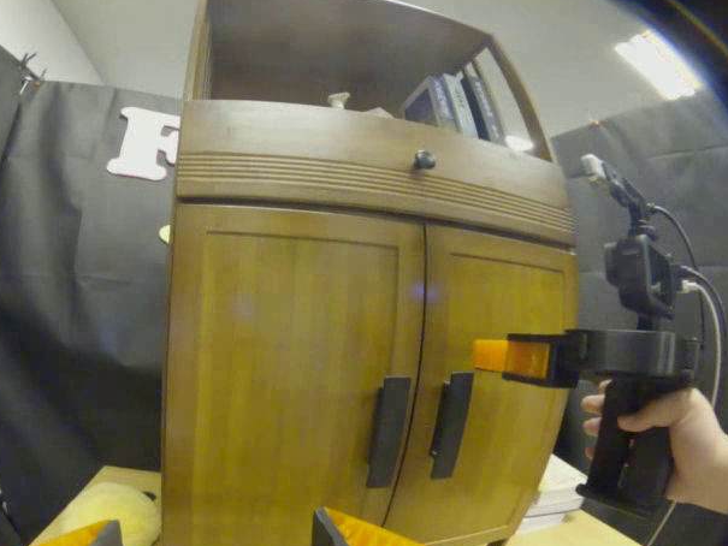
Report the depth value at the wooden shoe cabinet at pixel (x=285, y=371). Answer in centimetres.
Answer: Depth: 31.5 cm.
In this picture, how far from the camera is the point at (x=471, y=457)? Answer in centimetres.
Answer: Around 37.6 cm.
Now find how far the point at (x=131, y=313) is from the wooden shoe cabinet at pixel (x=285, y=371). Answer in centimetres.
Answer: Roughly 66.3 cm in a straight line.
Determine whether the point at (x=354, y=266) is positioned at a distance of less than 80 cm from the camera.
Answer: yes
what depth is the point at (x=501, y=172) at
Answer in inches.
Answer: Roughly 16.2 in.
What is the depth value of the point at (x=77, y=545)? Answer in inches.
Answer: 2.7 in.
